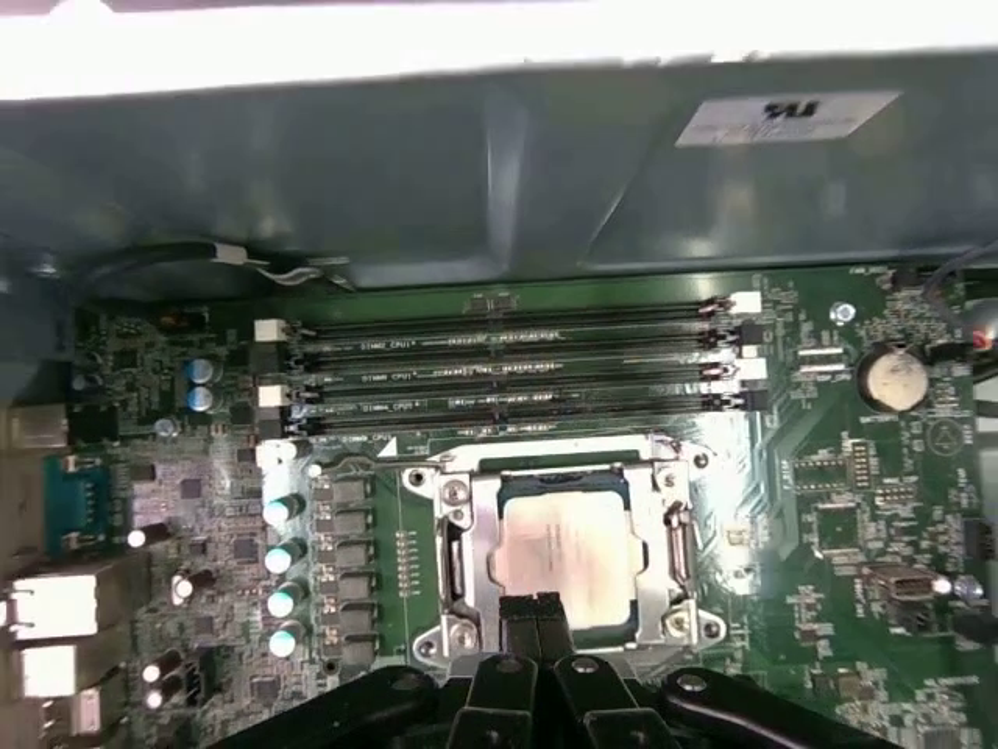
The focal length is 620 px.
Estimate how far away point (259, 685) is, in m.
0.201
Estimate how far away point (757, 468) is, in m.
0.206
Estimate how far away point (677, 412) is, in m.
0.205
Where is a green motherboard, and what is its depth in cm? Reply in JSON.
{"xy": [791, 406], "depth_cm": 20.7}
